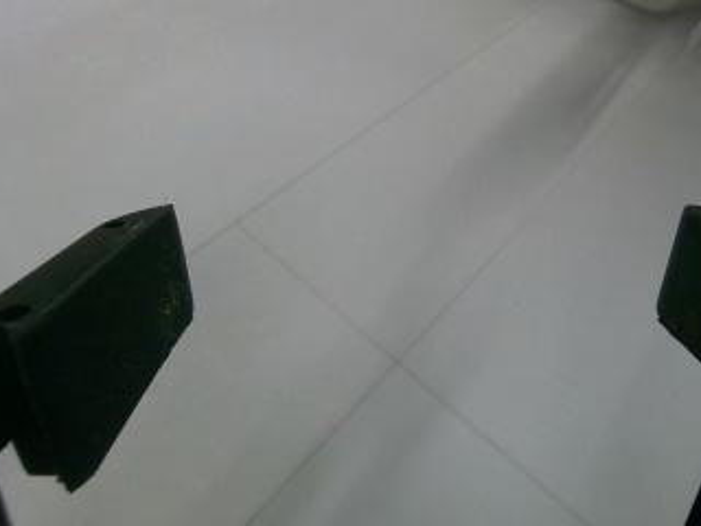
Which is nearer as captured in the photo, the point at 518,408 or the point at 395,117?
the point at 518,408

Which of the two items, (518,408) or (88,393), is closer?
(88,393)

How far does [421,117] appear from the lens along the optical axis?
25.0 cm

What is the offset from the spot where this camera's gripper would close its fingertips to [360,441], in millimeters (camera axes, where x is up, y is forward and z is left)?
(-66, 57, 11)

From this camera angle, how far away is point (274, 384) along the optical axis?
0.571ft

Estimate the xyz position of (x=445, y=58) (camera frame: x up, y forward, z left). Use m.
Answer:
(0.122, 0.279, -0.057)

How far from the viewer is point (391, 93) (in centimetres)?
26.0

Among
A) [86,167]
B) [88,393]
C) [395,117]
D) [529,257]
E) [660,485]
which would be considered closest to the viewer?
[88,393]

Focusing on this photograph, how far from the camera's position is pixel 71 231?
207 millimetres

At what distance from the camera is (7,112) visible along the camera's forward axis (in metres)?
0.24

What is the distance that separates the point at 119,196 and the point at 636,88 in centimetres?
28.8

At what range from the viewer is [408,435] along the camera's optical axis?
0.17 m

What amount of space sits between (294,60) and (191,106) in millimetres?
65

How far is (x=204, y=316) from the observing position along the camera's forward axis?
0.19m

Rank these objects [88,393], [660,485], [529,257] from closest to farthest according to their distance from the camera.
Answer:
1. [88,393]
2. [660,485]
3. [529,257]

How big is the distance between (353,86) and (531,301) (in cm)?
15.2

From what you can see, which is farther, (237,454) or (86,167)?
(86,167)

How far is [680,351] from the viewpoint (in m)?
0.18

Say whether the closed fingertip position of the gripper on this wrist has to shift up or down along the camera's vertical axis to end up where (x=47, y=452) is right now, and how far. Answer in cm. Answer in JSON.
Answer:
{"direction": "down", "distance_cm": 2.8}

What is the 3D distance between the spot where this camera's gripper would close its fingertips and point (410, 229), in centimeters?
10.6

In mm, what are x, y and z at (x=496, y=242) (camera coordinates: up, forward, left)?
(9, 209, -66)

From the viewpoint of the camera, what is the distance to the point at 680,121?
10.04 inches

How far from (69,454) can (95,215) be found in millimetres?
170

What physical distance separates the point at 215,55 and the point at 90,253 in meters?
0.23

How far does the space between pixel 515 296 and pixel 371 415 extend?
7.8cm

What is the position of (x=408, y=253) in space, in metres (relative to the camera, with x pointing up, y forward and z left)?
(0.004, 0.205, -0.026)

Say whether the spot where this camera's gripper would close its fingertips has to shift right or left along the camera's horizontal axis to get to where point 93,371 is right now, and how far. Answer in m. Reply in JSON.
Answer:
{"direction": "left", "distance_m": 0.050}
